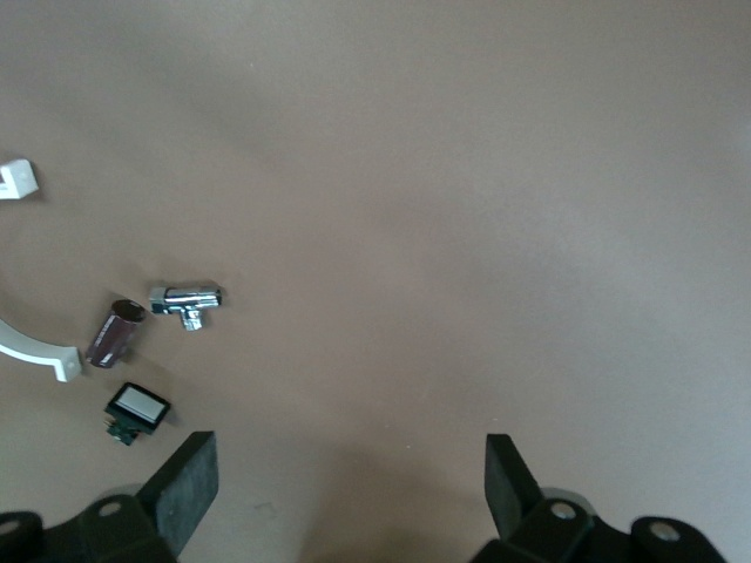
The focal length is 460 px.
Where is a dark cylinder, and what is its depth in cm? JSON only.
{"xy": [114, 333], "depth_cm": 40.0}
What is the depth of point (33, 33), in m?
0.333
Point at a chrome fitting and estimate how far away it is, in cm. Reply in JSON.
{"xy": [185, 303], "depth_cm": 39.6}
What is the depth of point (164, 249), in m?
0.397
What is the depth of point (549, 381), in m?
0.456
